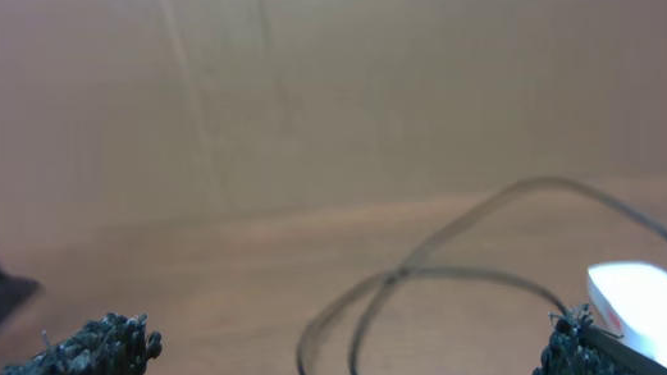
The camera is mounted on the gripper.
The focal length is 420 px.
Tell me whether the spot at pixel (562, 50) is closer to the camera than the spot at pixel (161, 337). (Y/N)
N
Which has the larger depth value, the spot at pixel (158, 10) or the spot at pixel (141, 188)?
the spot at pixel (141, 188)
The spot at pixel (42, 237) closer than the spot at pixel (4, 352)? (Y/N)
N
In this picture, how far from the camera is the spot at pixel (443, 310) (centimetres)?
around 38.9 cm
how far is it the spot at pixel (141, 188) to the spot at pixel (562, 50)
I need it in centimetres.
around 67.2 cm
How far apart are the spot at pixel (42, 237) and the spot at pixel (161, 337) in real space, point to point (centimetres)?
around 49.2 cm
